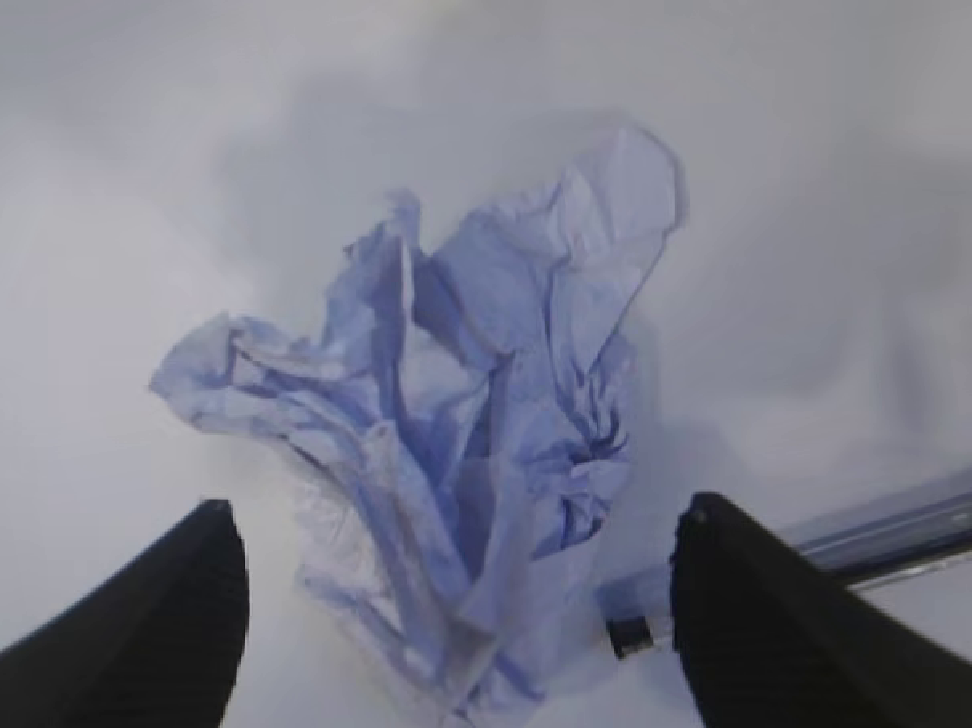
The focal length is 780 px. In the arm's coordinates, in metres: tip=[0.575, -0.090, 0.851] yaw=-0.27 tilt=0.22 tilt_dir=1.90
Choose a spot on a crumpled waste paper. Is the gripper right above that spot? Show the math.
Crumpled waste paper: at (459, 465)
Spot straight below the gripper: (454, 519)
Offset right in the picture ≈ 0.000 m
Offset up in the picture ≈ 0.006 m
Picture right, in the arm's axes = (cos(yaw), sin(yaw)) = (cos(-0.27), sin(-0.27)) = (0.964, -0.267)
Picture up, in the arm's axes = (-sin(yaw), cos(yaw)) = (0.267, 0.964)
Move = offset right * picture right + offset up * picture up = 0.000 * (0.964, -0.267) + 0.006 * (0.267, 0.964) = (0.002, 0.006) m
Goal = tip + move = (0.575, -0.090) + (0.002, 0.006) = (0.577, -0.084) m
Length of the move = sqrt(0.002^2 + 0.006^2) = 0.006 m
Lined up (within 0.02 m)? 0.006 < 0.02, so yes
